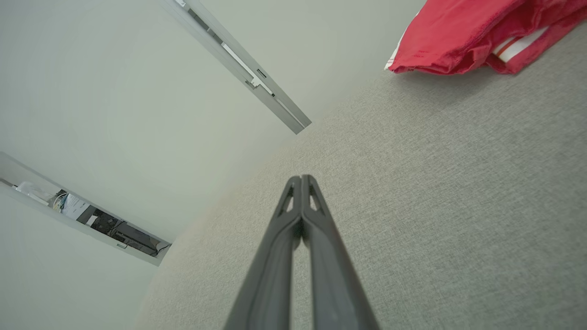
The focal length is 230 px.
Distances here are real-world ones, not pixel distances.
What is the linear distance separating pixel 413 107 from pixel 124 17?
81.4cm

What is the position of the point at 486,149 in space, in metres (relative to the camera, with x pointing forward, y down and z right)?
(0.180, -0.012, 0.158)

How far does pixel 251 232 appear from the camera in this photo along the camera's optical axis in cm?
35.7

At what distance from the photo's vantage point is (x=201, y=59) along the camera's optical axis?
700 mm

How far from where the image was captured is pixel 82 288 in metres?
0.758

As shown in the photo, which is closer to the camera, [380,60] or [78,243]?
[380,60]

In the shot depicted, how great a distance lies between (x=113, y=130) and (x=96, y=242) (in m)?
0.457

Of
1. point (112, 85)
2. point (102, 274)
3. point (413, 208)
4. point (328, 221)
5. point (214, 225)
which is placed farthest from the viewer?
point (102, 274)

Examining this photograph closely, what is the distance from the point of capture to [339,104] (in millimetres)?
447

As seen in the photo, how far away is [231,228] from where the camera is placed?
0.417 m

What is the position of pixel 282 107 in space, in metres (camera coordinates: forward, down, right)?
(0.786, -0.199, -0.035)

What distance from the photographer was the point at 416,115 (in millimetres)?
258

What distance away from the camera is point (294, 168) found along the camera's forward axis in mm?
385

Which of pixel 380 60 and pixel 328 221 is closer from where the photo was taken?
pixel 328 221

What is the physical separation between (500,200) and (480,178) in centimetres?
2.2

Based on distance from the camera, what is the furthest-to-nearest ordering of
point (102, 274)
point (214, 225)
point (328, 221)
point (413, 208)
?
point (102, 274) > point (214, 225) > point (413, 208) > point (328, 221)

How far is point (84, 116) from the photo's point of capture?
0.815 metres

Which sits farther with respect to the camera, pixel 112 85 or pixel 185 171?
pixel 185 171

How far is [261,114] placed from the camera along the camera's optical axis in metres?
0.805

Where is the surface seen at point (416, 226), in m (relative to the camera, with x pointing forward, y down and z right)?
(0.185, 0.051, 0.102)

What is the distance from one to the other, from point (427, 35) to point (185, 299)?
521 millimetres

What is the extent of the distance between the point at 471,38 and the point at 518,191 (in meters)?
0.137

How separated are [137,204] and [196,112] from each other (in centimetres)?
62.2
